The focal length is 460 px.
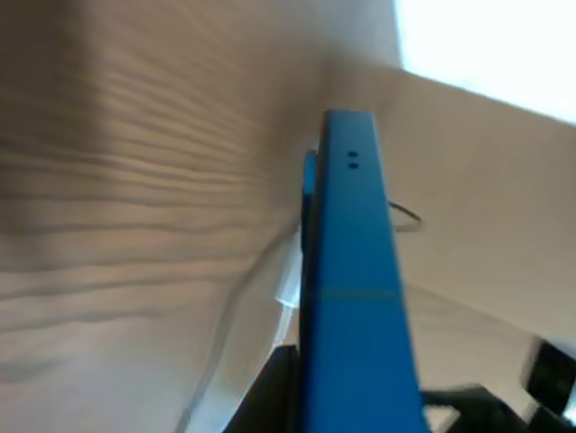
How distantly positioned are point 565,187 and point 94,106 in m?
0.890

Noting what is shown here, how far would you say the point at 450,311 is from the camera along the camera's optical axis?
91.5 cm

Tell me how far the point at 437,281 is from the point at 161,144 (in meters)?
0.814

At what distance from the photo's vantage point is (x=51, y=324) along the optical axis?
18.9cm

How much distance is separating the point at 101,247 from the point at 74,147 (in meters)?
0.052

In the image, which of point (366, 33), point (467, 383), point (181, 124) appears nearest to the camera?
point (181, 124)

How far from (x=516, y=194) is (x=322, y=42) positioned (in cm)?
65.7

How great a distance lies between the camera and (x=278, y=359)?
8.7cm

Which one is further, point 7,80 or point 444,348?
point 444,348

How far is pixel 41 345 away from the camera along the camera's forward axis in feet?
0.615

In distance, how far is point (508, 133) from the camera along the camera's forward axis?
33.81 inches

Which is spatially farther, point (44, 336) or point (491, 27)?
point (491, 27)

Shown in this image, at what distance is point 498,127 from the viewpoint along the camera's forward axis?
0.865 metres

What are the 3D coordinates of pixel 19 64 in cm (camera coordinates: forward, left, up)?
(13.1, 7.2, 4.1)

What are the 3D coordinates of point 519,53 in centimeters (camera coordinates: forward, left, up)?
(61.3, -32.5, 22.8)

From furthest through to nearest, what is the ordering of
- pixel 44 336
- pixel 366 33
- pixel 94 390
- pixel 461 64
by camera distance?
1. pixel 461 64
2. pixel 366 33
3. pixel 94 390
4. pixel 44 336

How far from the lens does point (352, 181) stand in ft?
0.318

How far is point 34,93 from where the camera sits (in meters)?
0.139

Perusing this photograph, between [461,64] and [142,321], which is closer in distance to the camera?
[142,321]

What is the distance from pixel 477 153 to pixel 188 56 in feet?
2.621

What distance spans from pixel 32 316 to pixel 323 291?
144 mm

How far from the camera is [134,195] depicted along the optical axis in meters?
0.206

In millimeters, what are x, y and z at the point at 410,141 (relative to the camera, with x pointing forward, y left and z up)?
(926, -252, 153)
